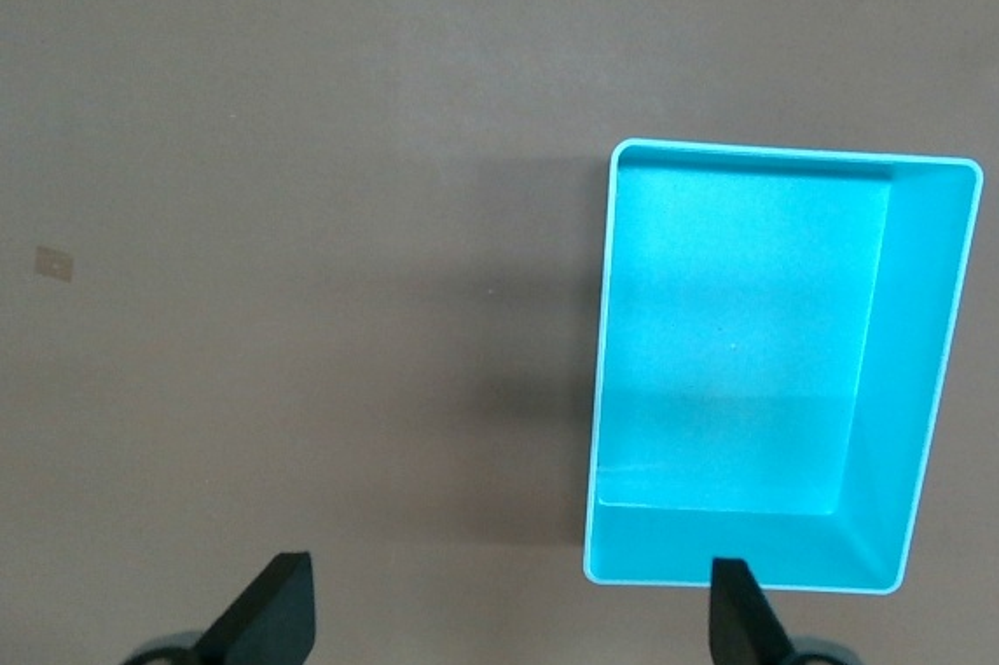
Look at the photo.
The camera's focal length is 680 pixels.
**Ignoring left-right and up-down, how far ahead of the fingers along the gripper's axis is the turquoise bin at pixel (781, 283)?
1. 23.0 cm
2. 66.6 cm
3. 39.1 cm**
3

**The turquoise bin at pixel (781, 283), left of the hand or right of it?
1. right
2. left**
1

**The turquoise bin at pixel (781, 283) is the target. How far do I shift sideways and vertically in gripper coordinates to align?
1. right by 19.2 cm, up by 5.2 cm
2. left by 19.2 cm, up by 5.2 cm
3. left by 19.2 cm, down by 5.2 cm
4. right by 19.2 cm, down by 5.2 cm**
1

